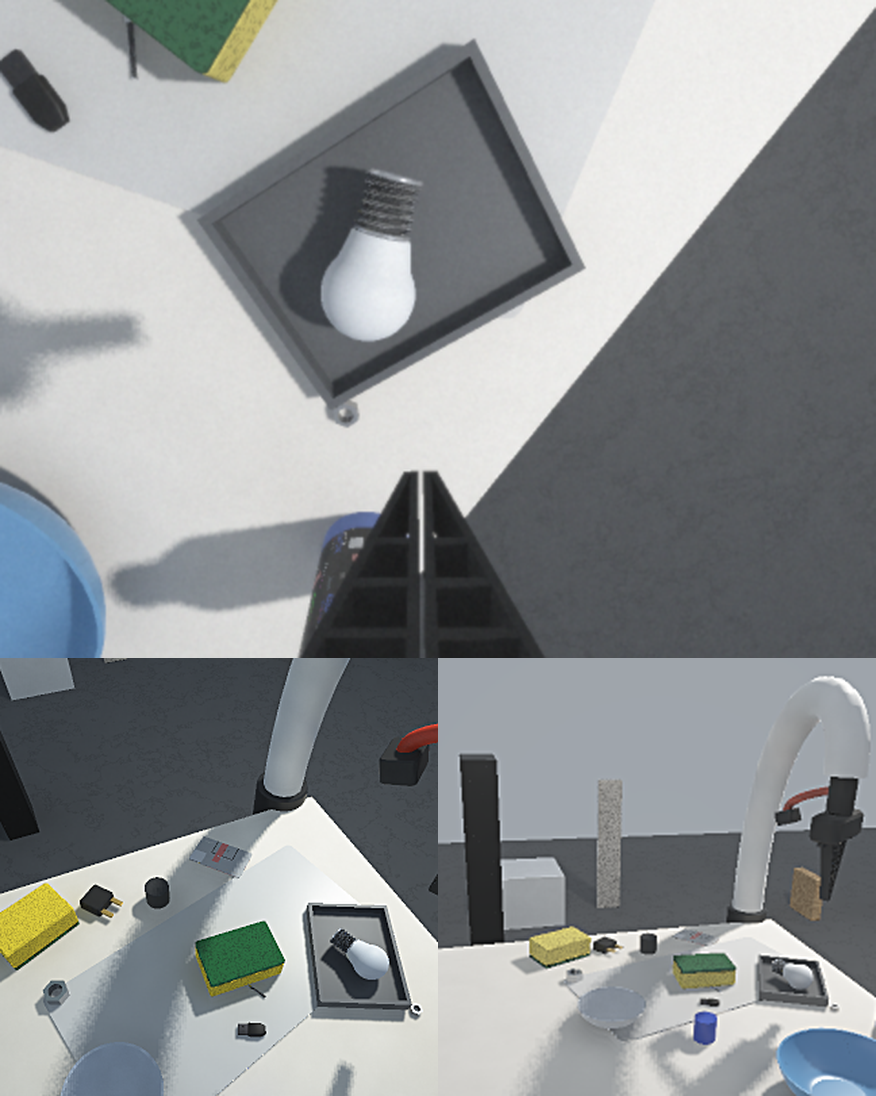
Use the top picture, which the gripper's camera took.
Distance of the nut at pixel (346, 419) relative to point (29, 592)?
roughly 9.1 inches
please estimate depth for the tray at pixel (459, 233)
roughly 10.8 inches
Less than 3.8 inches from the camera: is that where the plug at pixel (33, 92) is? Reply YES or NO.
NO
How much distance separates the camera from the nut at pixel (346, 419)?
roughly 11.9 inches
The bulb at pixel (374, 262) — depth?
roughly 9.4 inches
From the camera, how far is the bolt at pixel (131, 46)?
roughly 9.6 inches
Which is closer to where the photo was taken from, point (682, 592) or point (122, 225)?
point (122, 225)
Which one is less deep in the scene, point (272, 637) or point (818, 33)?
point (818, 33)
